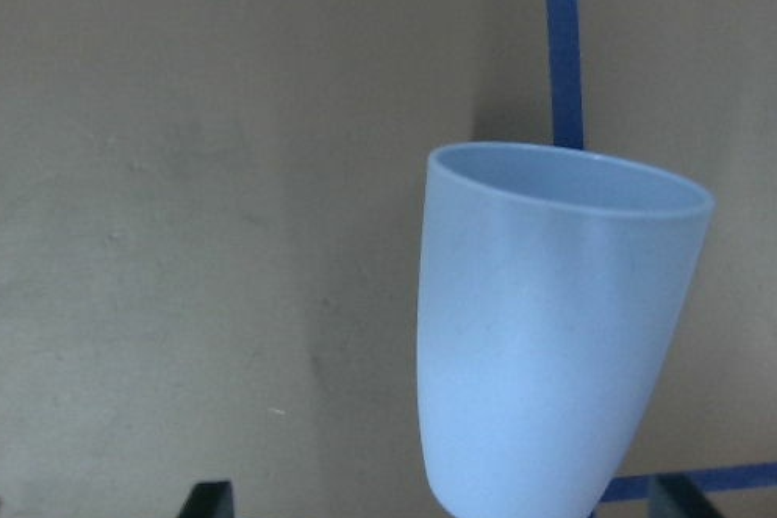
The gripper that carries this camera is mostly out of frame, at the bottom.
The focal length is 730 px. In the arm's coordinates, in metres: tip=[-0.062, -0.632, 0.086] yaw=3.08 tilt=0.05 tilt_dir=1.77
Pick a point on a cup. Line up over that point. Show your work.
Cup: pixel (562, 251)
Where the gripper would land: (422, 407)
Offset right in the picture ≈ 0.033 m
Offset up in the picture ≈ 0.050 m
Picture right, in the arm's axes = (cos(yaw), sin(yaw)) = (cos(3.08), sin(3.08)) = (-0.998, 0.062)
Picture up, in the arm's axes = (-sin(yaw), cos(yaw)) = (-0.062, -0.998)
Move = offset right × picture right + offset up × picture up = 0.033 × (-0.998, 0.062) + 0.050 × (-0.062, -0.998) = (-0.036, -0.048) m
Target = tip + move = (-0.062, -0.632) + (-0.036, -0.048) = (-0.098, -0.680) m
Distance to move = √((-0.036)² + (-0.048)²) = 0.060 m
Already lined up (within 0.02 m)? 0.060 ≥ 0.02, so no
